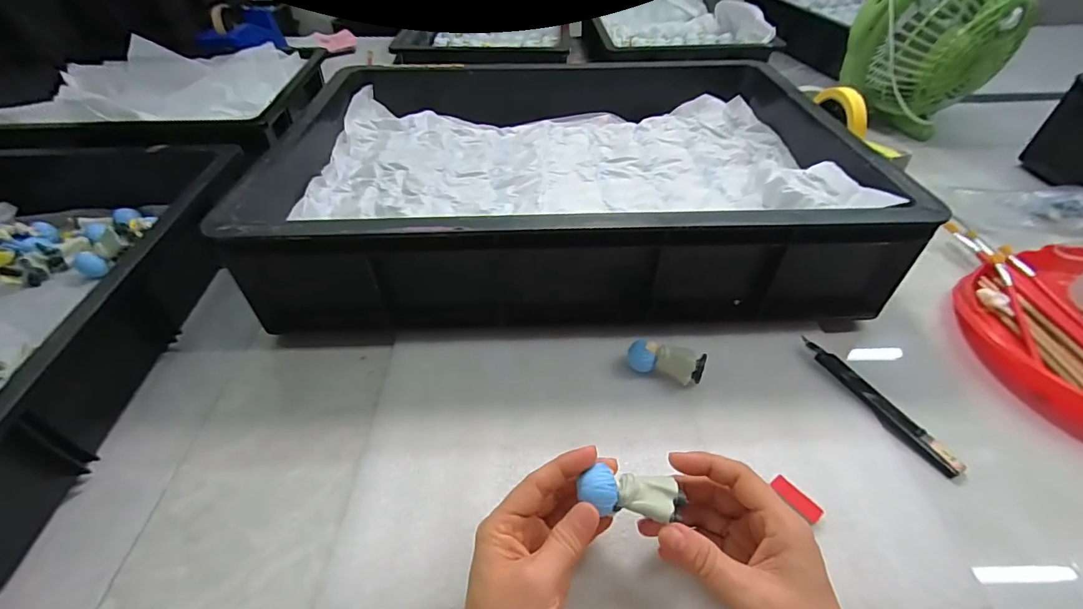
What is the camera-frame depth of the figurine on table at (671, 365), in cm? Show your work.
Edges: (627, 351), (703, 371)
Real span across the view: about 6.7 cm
Span in pixels = sqrt((703 - 627)^2 + (371 - 351)^2) = 79 px
Focal length: about 460 px
Depth = focal length * real span / span in pixels = 460 * 6.7 / 79 = 39.0 cm
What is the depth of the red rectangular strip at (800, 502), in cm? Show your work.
Edges: (773, 478), (820, 520)
Real span across the view: about 4.4 cm
Span in pixels = sqrt((820 - 773)^2 + (520 - 478)^2) = 63 px
Depth = focal length * real span / span in pixels = 460 * 4.4 / 63 = 32.1 cm
